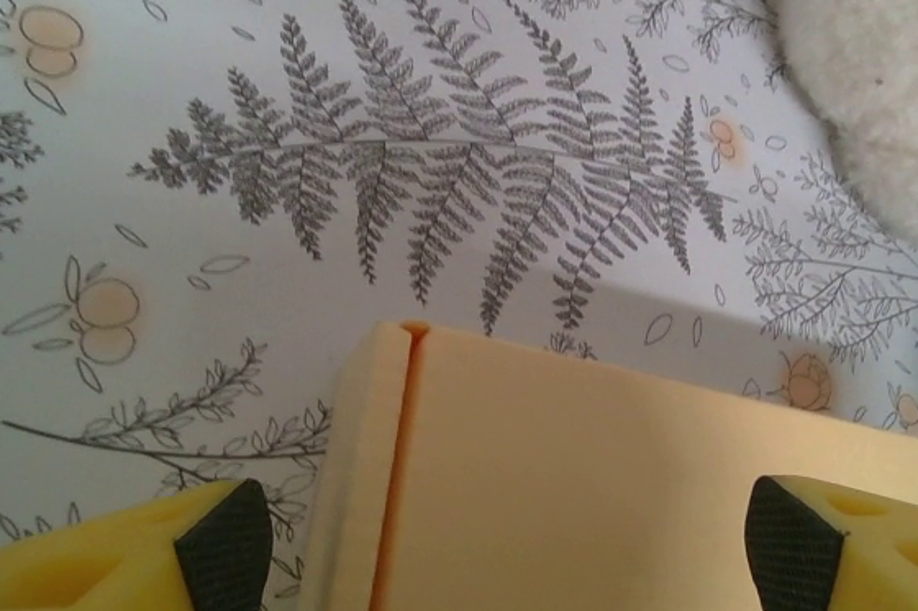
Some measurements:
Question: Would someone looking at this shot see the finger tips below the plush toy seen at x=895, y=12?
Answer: yes

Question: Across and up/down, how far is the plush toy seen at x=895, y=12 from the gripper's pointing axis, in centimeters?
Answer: right: 11.6 centimeters, then up: 6.0 centimeters

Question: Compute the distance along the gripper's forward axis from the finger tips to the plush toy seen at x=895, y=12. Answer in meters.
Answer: 0.132 meters

